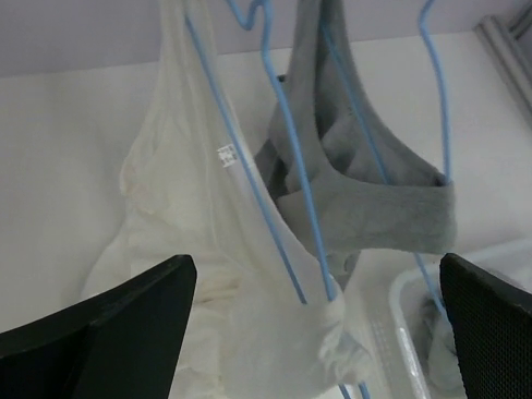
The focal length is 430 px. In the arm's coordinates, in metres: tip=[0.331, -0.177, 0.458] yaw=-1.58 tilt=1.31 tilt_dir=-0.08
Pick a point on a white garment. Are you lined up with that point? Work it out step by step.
White garment: at (265, 350)
Where the gripper would land if lowered vertically: (247, 343)
Offset right in the picture ≈ 0.009 m
Offset up in the picture ≈ -0.010 m
Picture right, in the arm's axes = (cos(yaw), sin(yaw)) = (cos(-1.58), sin(-1.58)) = (-0.009, -1.000)
Picture up, in the arm's axes = (-sin(yaw), cos(yaw)) = (1.000, -0.009)
Move = offset right × picture right + offset up × picture up = 0.009 × (-0.009, -1.000) + (-0.010) × (1.000, -0.009) = (-0.010, -0.009) m
Goal = tip + move = (0.331, -0.177) + (-0.010, -0.009) = (0.321, -0.186) m
Length of the move = √((-0.010)² + (-0.009)²) = 0.013 m
Lined up (within 0.02 m)? 0.013 < 0.02, so yes
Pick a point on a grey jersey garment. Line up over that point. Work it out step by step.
Grey jersey garment: at (364, 214)
Where the gripper would land if lowered vertically: (247, 343)
Offset right in the picture ≈ 0.090 m
Offset up in the picture ≈ 0.105 m
Picture right, in the arm's axes = (cos(yaw), sin(yaw)) = (cos(-1.58), sin(-1.58)) = (-0.009, -1.000)
Picture up, in the arm's axes = (-sin(yaw), cos(yaw)) = (1.000, -0.009)
Move = offset right × picture right + offset up × picture up = 0.090 × (-0.009, -1.000) + 0.105 × (1.000, -0.009) = (0.104, -0.091) m
Goal = tip + move = (0.331, -0.177) + (0.104, -0.091) = (0.435, -0.268) m
Length of the move = √(0.104² + (-0.091)²) = 0.138 m
Lined up before moving (within 0.02 m)? 0.138 ≥ 0.02, so no
